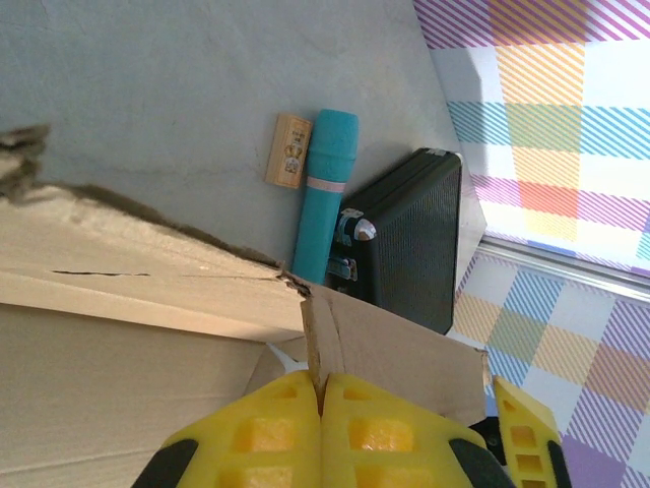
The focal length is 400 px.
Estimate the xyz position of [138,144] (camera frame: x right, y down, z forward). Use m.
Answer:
(-0.118, -0.066, 0.260)

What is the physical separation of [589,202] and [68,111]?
67.1cm

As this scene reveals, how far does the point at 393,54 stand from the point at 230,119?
0.228 metres

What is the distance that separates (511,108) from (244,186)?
378mm

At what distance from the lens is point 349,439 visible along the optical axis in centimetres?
6.5

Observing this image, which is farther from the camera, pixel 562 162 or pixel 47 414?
pixel 562 162

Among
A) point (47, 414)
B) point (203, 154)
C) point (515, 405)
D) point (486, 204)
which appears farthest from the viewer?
point (486, 204)

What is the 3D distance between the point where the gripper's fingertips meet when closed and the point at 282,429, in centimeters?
2.4

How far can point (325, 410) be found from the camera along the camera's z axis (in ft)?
0.237

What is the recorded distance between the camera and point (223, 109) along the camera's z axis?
0.299 m

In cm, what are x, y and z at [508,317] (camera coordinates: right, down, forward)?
(38.8, 14.8, 81.3)

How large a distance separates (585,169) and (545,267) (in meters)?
0.313

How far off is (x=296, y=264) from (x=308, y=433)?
0.329 metres

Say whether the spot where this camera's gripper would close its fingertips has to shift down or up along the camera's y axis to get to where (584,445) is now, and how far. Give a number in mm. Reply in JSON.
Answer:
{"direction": "down", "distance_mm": 304}

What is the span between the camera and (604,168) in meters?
0.522

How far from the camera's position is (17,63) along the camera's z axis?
8.00 inches

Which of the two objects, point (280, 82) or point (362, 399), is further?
point (280, 82)

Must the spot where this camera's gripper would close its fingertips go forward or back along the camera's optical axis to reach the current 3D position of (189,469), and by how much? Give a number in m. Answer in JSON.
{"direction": "back", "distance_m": 0.038}

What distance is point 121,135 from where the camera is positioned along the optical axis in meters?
0.250

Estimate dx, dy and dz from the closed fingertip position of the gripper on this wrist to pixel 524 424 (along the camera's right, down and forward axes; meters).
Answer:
(0.102, 0.054, 0.104)

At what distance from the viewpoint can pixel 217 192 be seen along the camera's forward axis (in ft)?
1.039

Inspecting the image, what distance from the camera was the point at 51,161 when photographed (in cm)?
22.6

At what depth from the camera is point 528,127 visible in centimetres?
52.5

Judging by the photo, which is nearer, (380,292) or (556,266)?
(380,292)

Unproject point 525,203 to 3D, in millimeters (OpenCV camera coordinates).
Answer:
(360, -72, 692)

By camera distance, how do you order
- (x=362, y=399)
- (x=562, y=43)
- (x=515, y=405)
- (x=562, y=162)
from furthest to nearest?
(x=562, y=162), (x=562, y=43), (x=515, y=405), (x=362, y=399)

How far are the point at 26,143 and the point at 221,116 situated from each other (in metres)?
0.129
